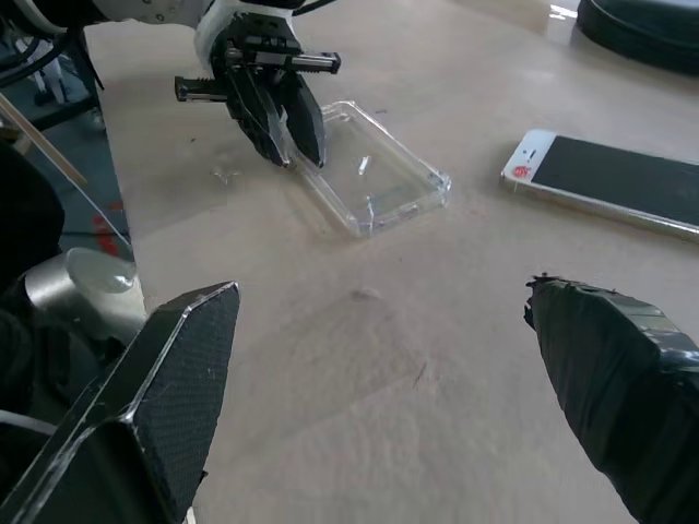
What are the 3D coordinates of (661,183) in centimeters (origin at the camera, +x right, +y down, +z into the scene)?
(16.6, -4.0, 22.3)

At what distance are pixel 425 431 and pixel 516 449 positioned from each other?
3.1 cm

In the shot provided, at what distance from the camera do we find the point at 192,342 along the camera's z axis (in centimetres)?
7.5

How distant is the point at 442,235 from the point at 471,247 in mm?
16

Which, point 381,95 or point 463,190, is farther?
point 381,95

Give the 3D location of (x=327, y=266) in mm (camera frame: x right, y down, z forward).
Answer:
(-8, 3, 219)

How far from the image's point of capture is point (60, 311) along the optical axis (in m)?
0.371

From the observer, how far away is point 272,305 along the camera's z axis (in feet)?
0.675

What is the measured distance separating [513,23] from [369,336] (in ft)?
1.164

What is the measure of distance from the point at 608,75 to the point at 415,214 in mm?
205

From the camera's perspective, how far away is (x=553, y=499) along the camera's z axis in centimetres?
13.7

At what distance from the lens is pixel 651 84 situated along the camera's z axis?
0.300 meters

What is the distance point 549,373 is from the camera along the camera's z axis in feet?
0.302

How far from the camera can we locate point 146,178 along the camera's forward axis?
0.289m

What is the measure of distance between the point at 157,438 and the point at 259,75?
26.5 centimetres

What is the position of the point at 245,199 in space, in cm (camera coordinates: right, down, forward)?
(-5.9, -3.7, 26.2)

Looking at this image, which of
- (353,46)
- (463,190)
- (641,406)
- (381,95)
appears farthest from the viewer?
(353,46)

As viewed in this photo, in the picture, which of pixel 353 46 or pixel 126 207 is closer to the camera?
pixel 126 207

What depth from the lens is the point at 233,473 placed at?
0.155m

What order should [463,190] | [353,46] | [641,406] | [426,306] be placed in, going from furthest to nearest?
1. [353,46]
2. [463,190]
3. [426,306]
4. [641,406]

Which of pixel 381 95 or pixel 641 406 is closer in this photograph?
pixel 641 406

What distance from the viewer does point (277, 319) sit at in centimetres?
20.0
